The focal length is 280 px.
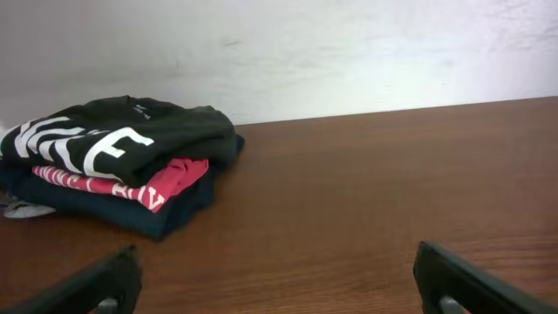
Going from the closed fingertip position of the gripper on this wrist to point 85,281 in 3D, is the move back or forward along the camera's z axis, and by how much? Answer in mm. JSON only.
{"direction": "back", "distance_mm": 26}

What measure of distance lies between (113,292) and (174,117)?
36.4 centimetres

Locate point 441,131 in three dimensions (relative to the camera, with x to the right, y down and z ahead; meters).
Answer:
(0.308, -0.051, 0.537)

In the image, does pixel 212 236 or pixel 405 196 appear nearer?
pixel 212 236

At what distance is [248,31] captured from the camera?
535 millimetres

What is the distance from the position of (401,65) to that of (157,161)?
1.675ft

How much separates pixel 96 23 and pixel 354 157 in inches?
20.59

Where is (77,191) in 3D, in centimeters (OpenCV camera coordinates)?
(-25.0, 4.1, 34.5)

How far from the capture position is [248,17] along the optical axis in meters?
0.523

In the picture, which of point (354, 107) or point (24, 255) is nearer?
point (24, 255)

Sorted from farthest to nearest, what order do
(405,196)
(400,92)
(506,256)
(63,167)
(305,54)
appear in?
(400,92), (305,54), (405,196), (63,167), (506,256)

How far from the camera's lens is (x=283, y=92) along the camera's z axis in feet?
1.955

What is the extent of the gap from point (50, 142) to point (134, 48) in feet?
0.923

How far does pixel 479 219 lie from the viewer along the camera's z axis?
1.101 feet

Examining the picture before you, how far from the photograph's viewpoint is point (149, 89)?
573 mm

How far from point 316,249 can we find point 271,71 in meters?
0.384

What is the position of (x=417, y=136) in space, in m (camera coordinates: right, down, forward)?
(0.255, -0.040, 0.526)

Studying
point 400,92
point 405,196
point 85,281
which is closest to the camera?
point 85,281

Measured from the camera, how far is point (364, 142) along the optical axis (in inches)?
20.45

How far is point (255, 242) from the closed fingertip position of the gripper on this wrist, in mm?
242

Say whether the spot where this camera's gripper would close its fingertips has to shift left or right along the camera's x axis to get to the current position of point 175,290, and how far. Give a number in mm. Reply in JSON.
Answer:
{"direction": "left", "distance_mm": 103}

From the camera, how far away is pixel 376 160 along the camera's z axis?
0.461m

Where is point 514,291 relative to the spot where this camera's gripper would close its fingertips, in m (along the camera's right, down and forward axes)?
(0.053, -0.004, -0.033)

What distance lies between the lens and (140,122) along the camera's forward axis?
1.348 ft

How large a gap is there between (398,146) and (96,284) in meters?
0.497

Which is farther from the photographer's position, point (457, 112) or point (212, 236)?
point (457, 112)

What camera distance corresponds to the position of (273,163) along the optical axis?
0.477 metres
